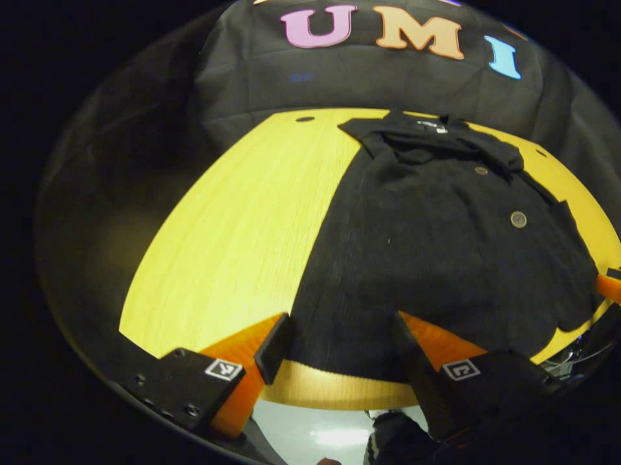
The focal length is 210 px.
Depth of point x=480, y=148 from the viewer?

approximately 20.7 cm

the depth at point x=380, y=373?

approximately 10.1 cm

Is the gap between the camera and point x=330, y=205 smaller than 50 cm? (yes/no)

yes

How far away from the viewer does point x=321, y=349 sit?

approximately 12.3 cm

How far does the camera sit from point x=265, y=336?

approximately 10.5 cm

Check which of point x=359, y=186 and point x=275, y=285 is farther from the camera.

point x=359, y=186

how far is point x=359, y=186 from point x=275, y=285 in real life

approximately 15.2 cm

